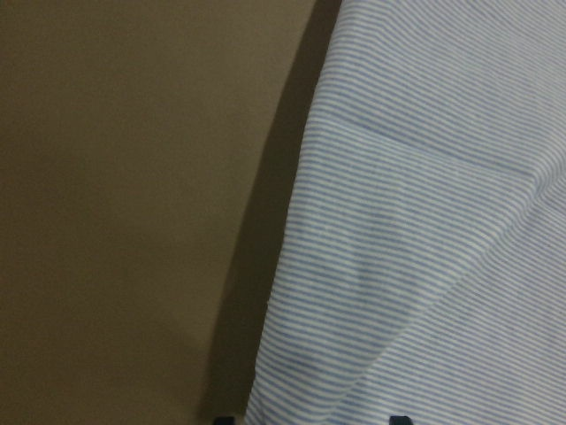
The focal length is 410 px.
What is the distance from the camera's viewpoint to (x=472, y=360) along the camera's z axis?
0.189 m

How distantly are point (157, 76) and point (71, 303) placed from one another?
0.289ft

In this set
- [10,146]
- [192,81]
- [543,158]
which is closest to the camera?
[10,146]

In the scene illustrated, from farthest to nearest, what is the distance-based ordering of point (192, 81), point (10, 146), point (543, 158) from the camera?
point (543, 158) → point (192, 81) → point (10, 146)

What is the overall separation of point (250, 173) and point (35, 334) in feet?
0.312

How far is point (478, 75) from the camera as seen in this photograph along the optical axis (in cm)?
18.1

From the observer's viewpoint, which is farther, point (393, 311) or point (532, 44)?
point (532, 44)

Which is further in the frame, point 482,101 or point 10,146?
point 482,101

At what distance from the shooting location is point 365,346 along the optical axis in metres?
0.147

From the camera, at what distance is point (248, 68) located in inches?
6.52

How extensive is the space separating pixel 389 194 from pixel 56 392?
139mm

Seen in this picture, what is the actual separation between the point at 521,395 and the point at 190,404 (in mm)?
157

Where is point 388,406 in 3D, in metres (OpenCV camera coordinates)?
(0.044, 0.080, 0.172)

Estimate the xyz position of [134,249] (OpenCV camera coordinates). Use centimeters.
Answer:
(-5.5, 1.3, 15.1)

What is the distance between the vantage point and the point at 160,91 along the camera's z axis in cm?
15.5

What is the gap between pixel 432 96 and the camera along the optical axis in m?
0.170

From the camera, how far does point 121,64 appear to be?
15.1 centimetres

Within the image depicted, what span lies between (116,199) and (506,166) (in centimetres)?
15.8

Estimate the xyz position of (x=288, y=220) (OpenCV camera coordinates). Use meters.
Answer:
(0.002, 0.002, 0.154)

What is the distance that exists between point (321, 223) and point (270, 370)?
2.23 inches

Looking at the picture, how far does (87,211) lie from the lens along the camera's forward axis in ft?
0.481

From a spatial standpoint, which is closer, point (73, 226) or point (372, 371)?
point (73, 226)

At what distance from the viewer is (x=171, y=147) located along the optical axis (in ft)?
0.512
